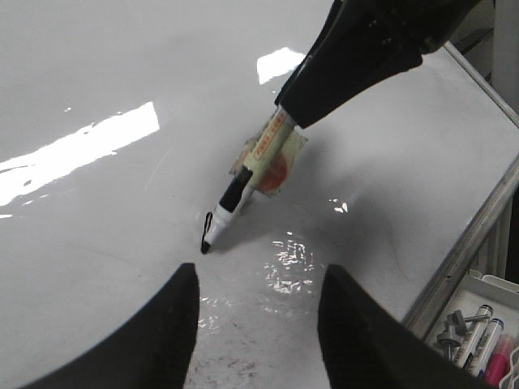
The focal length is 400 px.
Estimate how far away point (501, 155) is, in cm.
48.2
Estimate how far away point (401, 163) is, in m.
0.38
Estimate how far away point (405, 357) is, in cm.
7.1
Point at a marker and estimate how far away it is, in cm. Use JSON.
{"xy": [280, 127], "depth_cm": 22.6}
